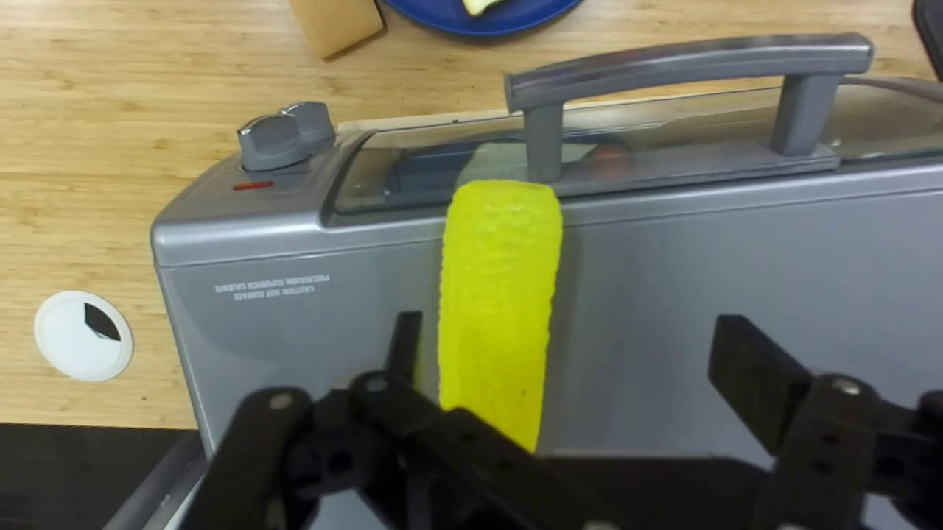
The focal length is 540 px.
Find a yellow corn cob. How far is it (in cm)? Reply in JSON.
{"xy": [502, 238], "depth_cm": 19.4}
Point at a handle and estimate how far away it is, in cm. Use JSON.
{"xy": [807, 57], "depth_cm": 19.3}
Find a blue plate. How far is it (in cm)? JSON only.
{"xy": [509, 23], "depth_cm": 41.6}
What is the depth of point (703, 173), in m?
0.22
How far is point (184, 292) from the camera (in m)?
0.23
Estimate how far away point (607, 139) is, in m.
0.27
